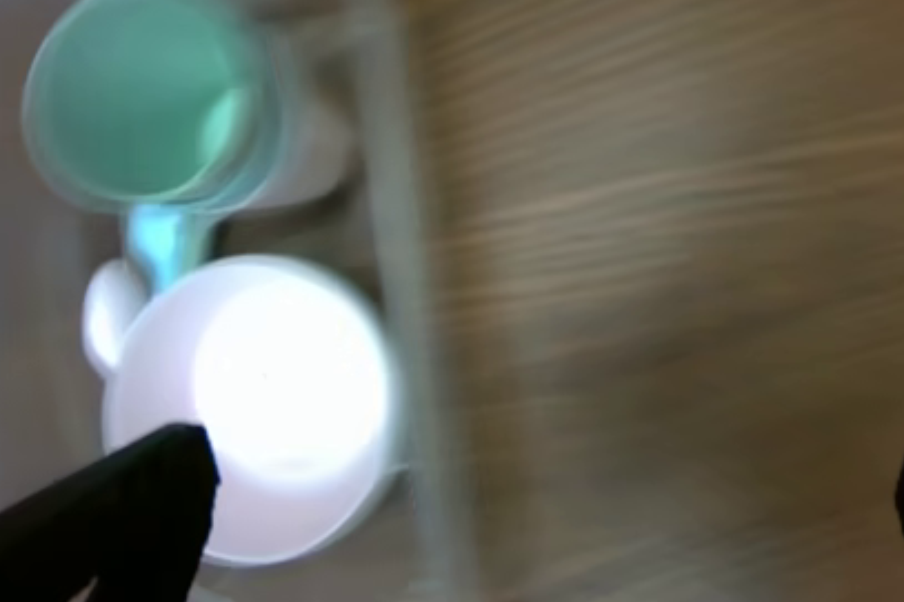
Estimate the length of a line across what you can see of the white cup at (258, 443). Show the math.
Physical span ~ 12.4 cm
Edge pixels: (215, 264), (286, 557)
Apparent span = sqrt((286 - 215)**2 + (557 - 264)**2) = 301 px
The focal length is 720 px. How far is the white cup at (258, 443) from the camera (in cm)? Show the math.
Distance = focal length * physical span / apparent span = 720 * 12.4 / 301 = 29.7 cm
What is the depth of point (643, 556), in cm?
32.0
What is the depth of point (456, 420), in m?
0.33
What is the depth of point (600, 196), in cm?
33.4
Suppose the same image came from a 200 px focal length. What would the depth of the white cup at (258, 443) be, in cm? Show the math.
Distance = focal length * physical span / apparent span = 200 * 12.4 / 301 = 8.2 cm
